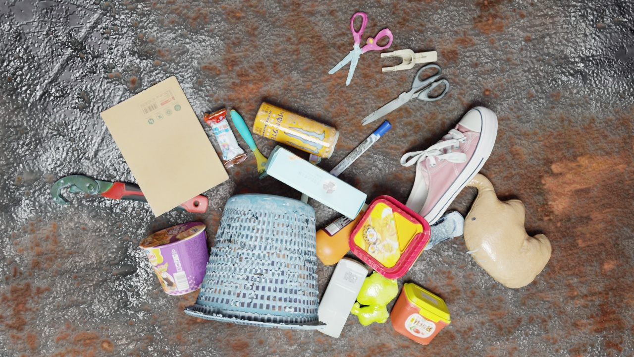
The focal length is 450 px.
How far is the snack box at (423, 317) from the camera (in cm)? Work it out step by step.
Opposite edges: (398, 296), (449, 323)
True span ~ 10.6 cm
Apparent span = sqrt((449 - 398)**2 + (323 - 296)**2) = 58 px
Depth = focal length * true span / apparent span = 450 * 10.6 / 58 = 82.2 cm
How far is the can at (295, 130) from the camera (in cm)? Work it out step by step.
Opposite edges: (255, 115), (335, 145)
True span ~ 15.0 cm
Apparent span = sqrt((335 - 255)**2 + (145 - 115)**2) = 85 px
Depth = focal length * true span / apparent span = 450 * 15.0 / 85 = 79.4 cm
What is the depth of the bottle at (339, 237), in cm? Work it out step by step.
Opposite edges: (315, 237), (367, 206)
True span ~ 10.9 cm
Apparent span = sqrt((367 - 315)**2 + (237 - 206)**2) = 61 px
Depth = focal length * true span / apparent span = 450 * 10.9 / 61 = 80.4 cm
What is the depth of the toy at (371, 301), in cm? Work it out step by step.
Opposite edges: (384, 276), (364, 325)
True span ~ 9.9 cm
Apparent span = sqrt((384 - 364)**2 + (325 - 276)**2) = 53 px
Depth = focal length * true span / apparent span = 450 * 9.9 / 53 = 84.1 cm
